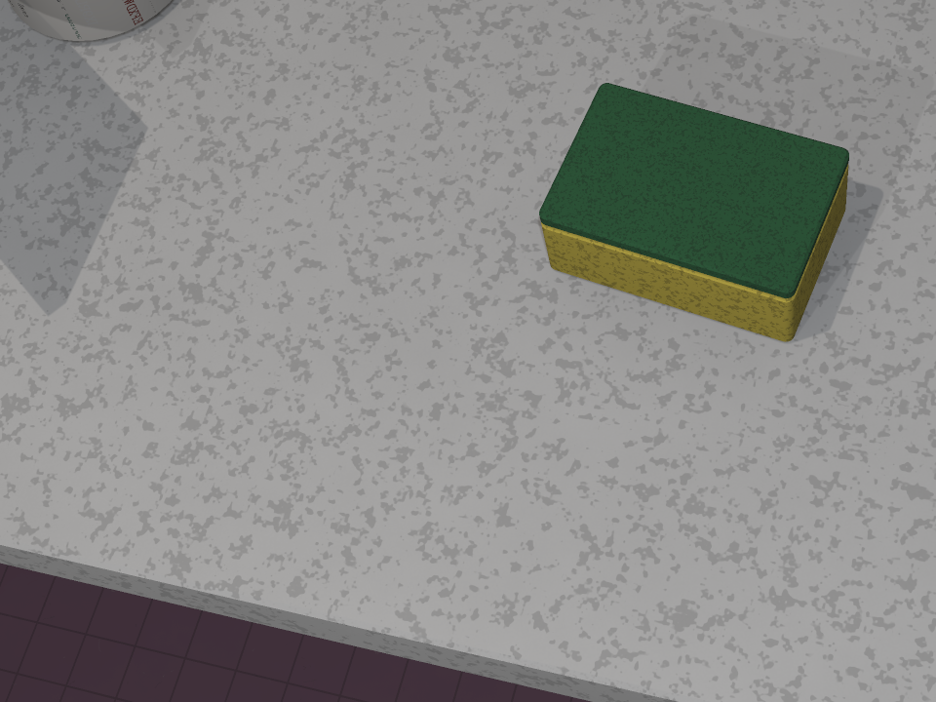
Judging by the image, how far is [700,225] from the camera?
2.123 ft

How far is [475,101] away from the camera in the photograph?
2.414 ft

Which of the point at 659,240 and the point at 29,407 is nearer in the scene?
the point at 659,240

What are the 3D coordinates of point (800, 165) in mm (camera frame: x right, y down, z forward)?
(120, -67, 652)

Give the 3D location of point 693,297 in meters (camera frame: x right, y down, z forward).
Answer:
(0.083, -0.020, 0.663)

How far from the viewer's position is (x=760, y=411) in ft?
2.147

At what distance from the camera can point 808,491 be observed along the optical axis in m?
0.638

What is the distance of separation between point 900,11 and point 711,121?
115mm

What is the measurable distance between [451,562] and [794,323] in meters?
0.151

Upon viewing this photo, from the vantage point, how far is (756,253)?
63.9 cm

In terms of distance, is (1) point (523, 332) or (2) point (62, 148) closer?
(1) point (523, 332)

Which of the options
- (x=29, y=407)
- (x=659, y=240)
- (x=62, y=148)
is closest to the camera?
(x=659, y=240)

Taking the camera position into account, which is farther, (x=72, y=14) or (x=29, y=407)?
(x=72, y=14)

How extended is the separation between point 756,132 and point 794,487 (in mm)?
131

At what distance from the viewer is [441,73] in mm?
745

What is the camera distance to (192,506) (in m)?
0.671

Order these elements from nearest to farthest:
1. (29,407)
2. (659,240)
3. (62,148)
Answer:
(659,240) < (29,407) < (62,148)

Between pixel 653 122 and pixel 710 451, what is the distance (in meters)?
0.124

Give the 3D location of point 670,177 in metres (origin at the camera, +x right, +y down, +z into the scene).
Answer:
(0.074, -0.063, 0.658)

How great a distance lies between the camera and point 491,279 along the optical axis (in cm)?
69.7

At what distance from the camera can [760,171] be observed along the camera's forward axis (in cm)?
65.4

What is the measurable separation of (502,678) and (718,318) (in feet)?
0.505

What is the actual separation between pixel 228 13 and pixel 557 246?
0.201 metres
